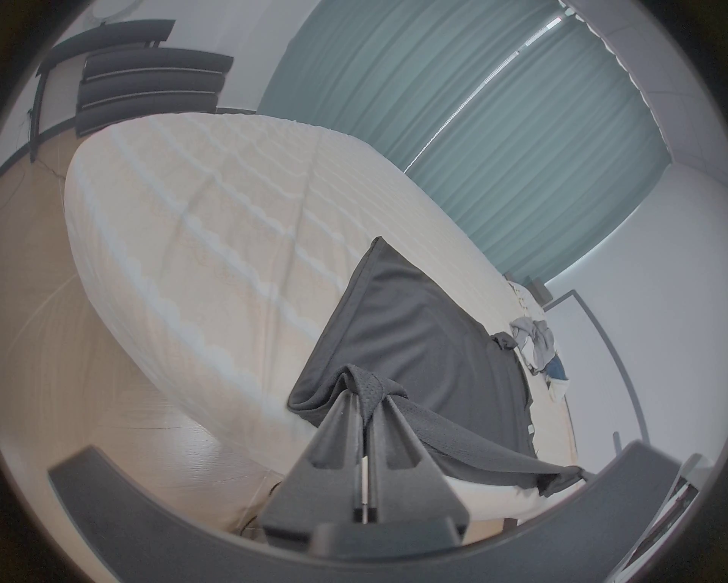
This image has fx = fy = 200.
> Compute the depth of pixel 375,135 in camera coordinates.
135.8 centimeters.
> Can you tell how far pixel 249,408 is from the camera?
12.2 centimeters.
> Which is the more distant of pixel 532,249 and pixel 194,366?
Pixel 532,249.
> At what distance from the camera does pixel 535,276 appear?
159.8 centimeters.
